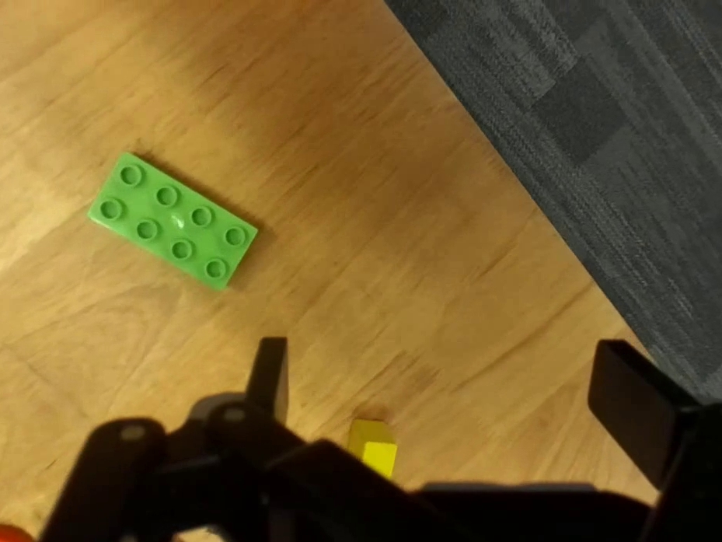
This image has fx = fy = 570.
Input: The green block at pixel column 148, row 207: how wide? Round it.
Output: 3 cm.
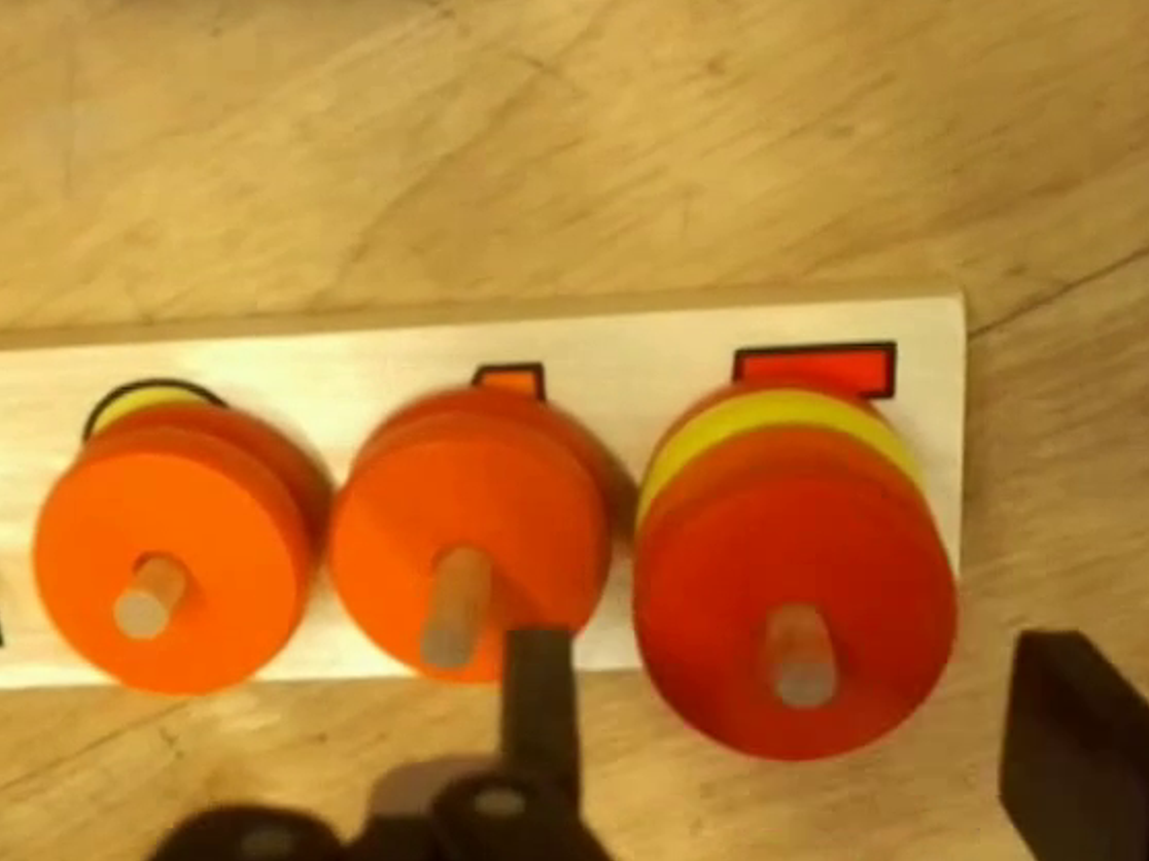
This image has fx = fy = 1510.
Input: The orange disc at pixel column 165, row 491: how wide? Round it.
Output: 4 cm.
